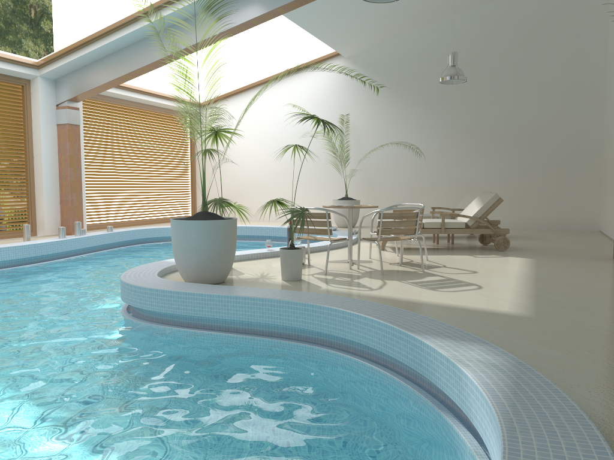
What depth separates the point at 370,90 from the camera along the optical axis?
42.7 ft

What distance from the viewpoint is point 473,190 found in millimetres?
12230

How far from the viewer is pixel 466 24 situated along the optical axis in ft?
39.4

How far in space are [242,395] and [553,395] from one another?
1683mm

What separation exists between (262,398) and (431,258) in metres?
4.52

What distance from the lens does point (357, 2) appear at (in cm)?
1007

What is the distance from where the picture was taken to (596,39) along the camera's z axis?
11039 mm

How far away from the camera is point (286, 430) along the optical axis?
8.74 ft

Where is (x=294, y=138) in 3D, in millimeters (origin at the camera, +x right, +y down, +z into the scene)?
(-337, -2407, 13906)

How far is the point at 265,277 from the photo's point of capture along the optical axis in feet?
18.6

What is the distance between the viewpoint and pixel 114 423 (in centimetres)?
276

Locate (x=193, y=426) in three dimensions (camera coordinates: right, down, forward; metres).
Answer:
(-0.58, 1.00, 2.71)

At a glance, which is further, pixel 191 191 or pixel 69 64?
pixel 191 191

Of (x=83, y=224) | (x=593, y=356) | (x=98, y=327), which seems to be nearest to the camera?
(x=593, y=356)

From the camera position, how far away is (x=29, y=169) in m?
10.2

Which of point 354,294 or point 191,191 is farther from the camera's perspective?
point 191,191

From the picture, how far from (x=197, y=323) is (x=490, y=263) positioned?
150 inches

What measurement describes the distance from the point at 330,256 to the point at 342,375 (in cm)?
399

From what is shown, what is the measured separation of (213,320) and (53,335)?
1314mm

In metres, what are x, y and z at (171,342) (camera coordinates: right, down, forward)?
(-1.06, 0.88, 4.18)

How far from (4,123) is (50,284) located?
4.87m

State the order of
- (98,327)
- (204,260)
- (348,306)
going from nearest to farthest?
(348,306) → (98,327) → (204,260)

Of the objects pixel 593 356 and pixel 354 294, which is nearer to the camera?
pixel 593 356
